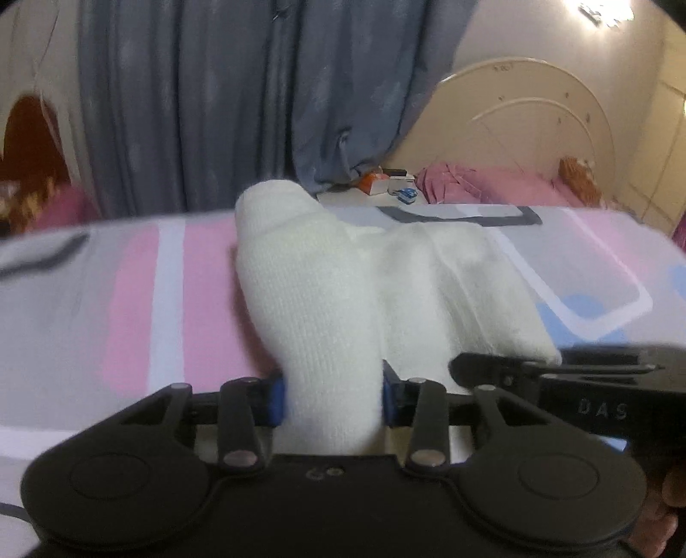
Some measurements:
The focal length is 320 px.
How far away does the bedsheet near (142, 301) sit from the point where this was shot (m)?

0.208

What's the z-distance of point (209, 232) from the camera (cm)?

27.3

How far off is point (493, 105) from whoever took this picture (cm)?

108.0

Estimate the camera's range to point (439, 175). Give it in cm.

121.8

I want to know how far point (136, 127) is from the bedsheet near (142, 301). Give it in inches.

37.0

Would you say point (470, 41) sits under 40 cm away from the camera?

Nope.

